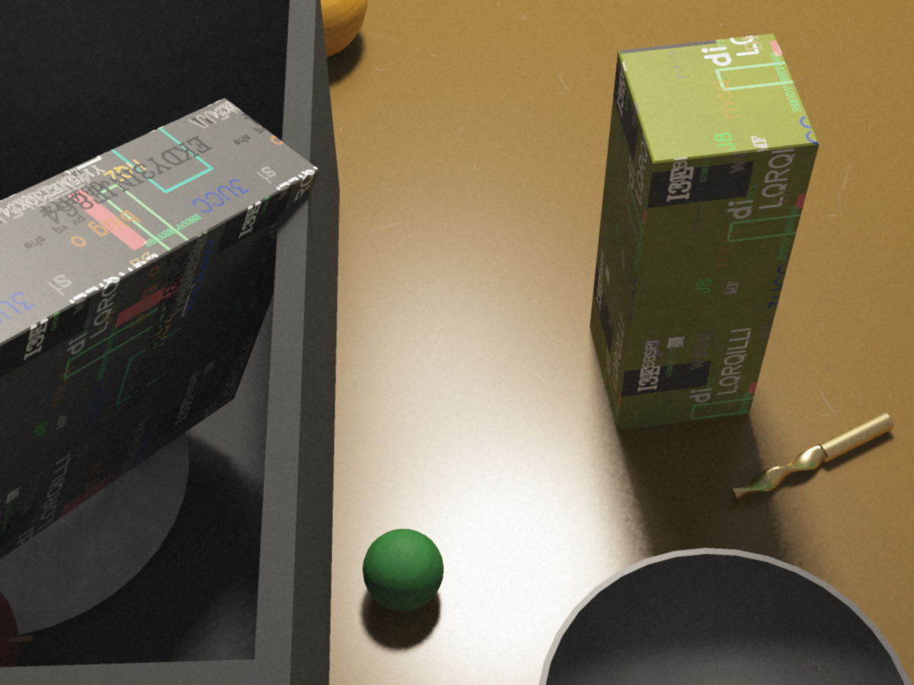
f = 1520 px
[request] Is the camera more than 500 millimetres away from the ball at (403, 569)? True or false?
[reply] True.
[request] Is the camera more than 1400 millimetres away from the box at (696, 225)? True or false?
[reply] False.
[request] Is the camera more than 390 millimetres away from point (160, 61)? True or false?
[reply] True.
